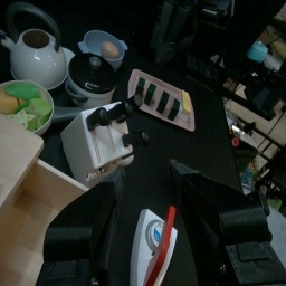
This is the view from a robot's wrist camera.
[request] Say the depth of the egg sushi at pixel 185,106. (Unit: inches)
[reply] Roughly 16.8in from the viewpoint.
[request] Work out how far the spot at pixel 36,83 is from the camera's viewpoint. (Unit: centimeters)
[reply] Close to 30.4cm.
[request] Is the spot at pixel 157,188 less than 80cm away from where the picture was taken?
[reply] Yep
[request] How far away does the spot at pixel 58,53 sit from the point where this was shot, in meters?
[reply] That's 0.319m.
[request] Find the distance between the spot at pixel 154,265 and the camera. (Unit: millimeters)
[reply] Depth: 212mm.
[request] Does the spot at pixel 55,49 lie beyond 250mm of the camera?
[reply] Yep
